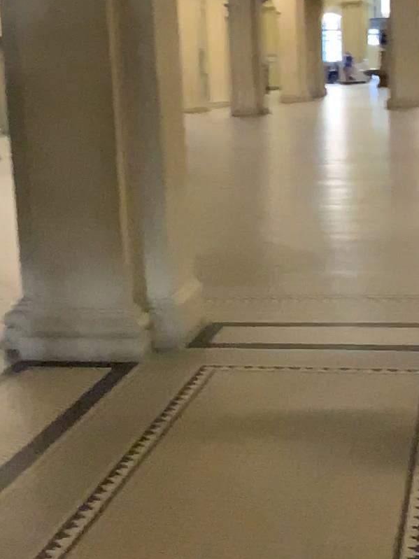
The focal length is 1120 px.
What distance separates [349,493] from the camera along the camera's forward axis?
12.9 ft

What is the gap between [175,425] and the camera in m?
4.80

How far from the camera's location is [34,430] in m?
4.87

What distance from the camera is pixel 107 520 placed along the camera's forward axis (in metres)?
3.85

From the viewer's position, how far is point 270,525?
12.2ft
